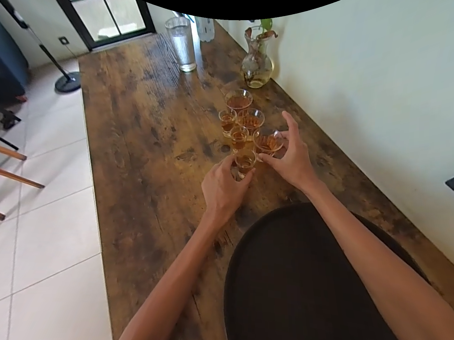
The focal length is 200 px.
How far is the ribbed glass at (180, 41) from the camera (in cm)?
64.9
